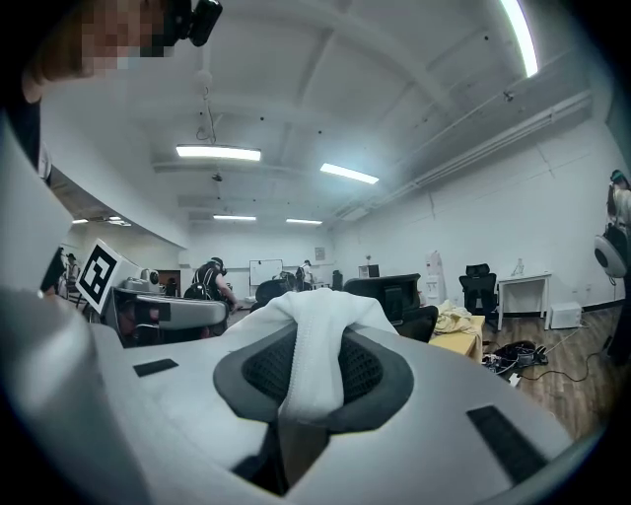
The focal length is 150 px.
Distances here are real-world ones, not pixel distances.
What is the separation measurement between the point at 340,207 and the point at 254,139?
3.365 metres

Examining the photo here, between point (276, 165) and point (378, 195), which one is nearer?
point (276, 165)

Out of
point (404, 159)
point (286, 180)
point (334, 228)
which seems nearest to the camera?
point (404, 159)

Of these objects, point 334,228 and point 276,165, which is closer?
point 276,165

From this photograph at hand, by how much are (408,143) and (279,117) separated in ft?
9.431

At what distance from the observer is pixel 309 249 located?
6.172 m

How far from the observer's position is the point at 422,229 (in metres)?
3.203

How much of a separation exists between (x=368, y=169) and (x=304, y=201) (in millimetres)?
2340

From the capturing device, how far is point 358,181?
404.2cm

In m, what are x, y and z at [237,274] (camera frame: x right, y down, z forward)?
(-3.034, 0.926, 5.277)

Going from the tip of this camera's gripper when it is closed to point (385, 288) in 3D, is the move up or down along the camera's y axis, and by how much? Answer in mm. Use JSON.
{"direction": "down", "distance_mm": 88}

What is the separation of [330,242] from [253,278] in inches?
139.06

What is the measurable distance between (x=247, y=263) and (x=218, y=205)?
237.2cm

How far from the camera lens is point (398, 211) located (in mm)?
3822

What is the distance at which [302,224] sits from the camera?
6.222 m

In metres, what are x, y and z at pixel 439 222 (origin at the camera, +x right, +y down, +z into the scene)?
(2.791, -0.639, 2.799)

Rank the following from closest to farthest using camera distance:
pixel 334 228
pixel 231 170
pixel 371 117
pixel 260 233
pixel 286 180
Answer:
pixel 371 117 < pixel 231 170 < pixel 286 180 < pixel 260 233 < pixel 334 228

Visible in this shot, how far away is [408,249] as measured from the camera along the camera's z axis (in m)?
3.576

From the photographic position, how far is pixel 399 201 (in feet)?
12.323

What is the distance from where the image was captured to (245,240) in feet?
17.882

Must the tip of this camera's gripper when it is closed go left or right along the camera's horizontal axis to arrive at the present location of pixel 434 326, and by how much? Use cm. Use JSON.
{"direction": "right", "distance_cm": 56.6}

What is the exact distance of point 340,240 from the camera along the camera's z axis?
6.218m

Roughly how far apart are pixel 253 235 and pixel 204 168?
3.113m

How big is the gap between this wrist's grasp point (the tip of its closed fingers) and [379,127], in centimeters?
367.9

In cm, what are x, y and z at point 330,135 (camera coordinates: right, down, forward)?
(29.7, -238.1, 263.4)

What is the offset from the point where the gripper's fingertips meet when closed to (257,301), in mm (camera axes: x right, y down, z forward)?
(-451, 344, 981)
